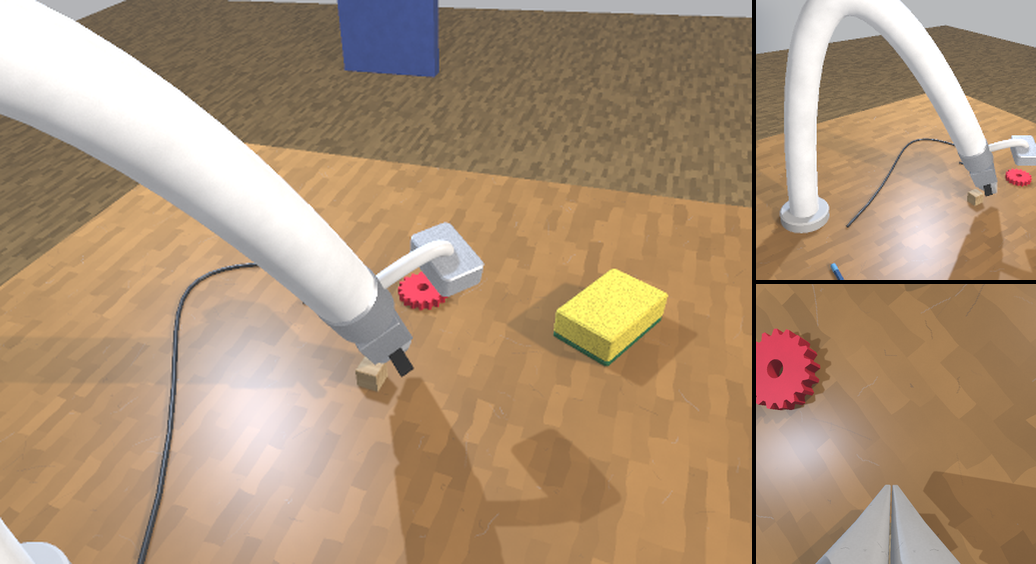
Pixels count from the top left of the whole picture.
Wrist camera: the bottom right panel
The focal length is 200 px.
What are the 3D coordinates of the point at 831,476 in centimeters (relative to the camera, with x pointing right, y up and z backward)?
(-4.5, -3.6, -13.7)

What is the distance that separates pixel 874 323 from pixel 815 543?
158 millimetres

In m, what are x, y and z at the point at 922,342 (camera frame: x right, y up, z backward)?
(0.017, 0.052, -0.125)

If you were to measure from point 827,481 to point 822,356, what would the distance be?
0.09 meters

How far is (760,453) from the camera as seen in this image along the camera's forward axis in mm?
150

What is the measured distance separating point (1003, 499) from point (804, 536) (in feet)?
0.45

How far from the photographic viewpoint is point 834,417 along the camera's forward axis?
0.450 feet

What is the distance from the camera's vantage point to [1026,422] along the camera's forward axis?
0.364 ft

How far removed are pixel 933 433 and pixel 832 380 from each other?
0.261 ft

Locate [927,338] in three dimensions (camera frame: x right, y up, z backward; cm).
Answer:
(2.0, 5.4, -12.4)

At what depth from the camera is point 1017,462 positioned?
111mm

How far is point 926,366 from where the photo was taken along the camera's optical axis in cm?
12.4

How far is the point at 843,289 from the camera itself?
0.453 ft

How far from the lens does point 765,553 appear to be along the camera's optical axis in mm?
147

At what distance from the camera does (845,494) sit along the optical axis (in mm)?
134

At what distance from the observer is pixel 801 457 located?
0.14 meters
